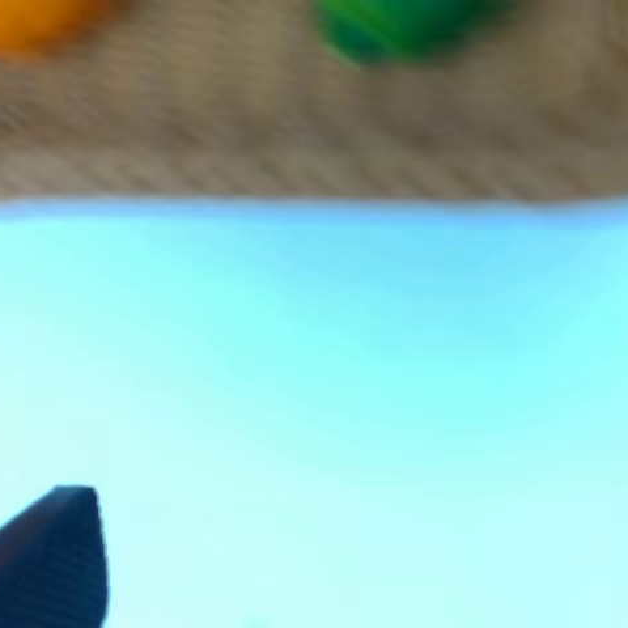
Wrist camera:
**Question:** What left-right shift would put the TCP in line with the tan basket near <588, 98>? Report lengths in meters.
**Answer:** right by 0.073 m

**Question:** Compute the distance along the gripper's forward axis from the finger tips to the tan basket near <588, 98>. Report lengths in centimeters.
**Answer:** 17.3 cm

